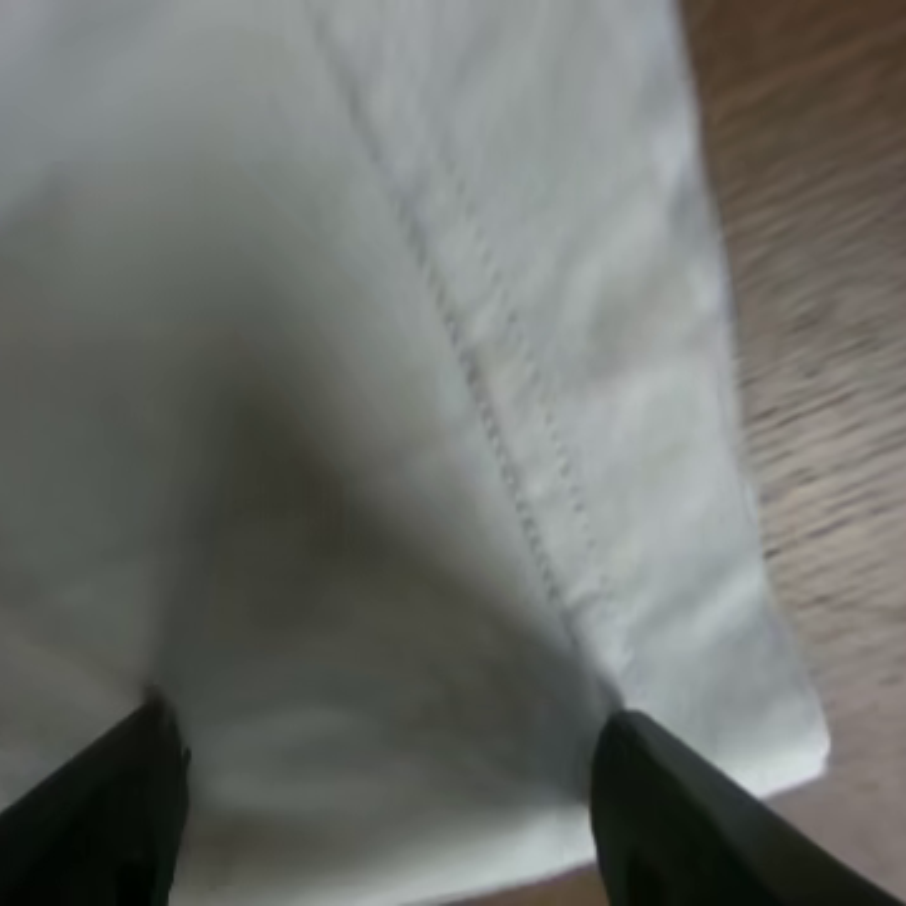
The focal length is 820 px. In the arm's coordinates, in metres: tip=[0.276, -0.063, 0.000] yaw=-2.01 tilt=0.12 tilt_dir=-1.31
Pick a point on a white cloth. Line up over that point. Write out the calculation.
White cloth: at (162, 338)
Going straight down, the gripper lands at: (378, 691)
Gap right in the picture ≈ -0.024 m
Gap up in the picture ≈ 0.046 m
Picture right, in the arm's axes = (cos(yaw), sin(yaw)) = (cos(-2.01), sin(-2.01)) = (-0.425, -0.905)
Picture up, in the arm's axes = (-sin(yaw), cos(yaw)) = (0.905, -0.425)
Move = gap right · picture right + gap up · picture up = -0.024 · (-0.425, -0.905) + 0.046 · (0.905, -0.425) = (0.052, 0.002) m
Goal = tip + move = (0.276, -0.063) + (0.052, 0.002) = (0.328, -0.061) m
Length of the move = √(0.052² + 0.002²) = 0.052 m
Lined up already (within 0.02 m)? 0.052 ≥ 0.02, so no
